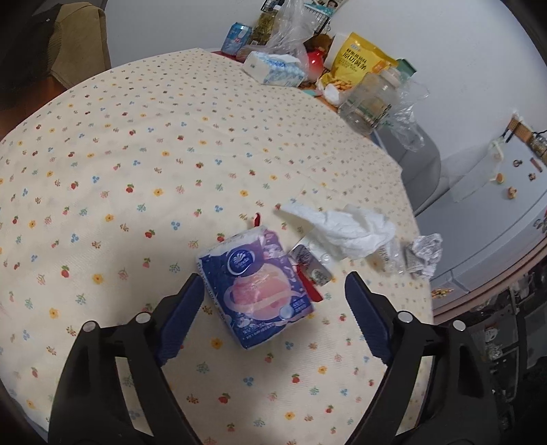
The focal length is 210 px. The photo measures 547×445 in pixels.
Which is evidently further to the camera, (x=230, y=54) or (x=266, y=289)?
(x=230, y=54)

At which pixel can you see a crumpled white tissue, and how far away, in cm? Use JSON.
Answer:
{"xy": [349, 229], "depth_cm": 17.1}

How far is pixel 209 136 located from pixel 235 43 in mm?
476

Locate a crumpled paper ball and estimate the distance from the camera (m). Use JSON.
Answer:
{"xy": [423, 253], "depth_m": 0.253}

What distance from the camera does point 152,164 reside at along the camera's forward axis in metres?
0.166

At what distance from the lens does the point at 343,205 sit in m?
0.268

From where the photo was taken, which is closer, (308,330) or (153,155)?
(308,330)

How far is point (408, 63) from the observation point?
573 mm

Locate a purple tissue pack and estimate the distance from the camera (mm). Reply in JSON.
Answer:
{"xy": [256, 288], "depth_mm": 129}

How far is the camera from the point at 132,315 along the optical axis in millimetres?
99

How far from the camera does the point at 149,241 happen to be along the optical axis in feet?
0.430

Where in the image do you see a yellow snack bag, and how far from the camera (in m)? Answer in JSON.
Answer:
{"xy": [359, 61], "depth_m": 0.547}

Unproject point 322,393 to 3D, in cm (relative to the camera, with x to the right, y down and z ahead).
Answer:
(4.0, 13.9, 12.2)

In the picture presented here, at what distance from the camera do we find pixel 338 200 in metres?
0.269

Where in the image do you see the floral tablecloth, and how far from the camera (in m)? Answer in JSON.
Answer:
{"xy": [136, 171], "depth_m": 0.154}

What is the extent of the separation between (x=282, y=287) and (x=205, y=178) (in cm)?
12.1

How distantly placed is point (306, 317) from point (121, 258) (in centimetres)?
14.7

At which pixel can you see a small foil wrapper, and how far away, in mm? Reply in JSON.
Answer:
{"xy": [312, 265], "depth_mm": 173}

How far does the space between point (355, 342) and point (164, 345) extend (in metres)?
0.169

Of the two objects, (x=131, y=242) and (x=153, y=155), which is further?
(x=153, y=155)

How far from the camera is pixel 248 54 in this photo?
17.81 inches

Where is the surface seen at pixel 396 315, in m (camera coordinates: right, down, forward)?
(0.052, 0.040, 0.071)

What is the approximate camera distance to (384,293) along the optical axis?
217mm
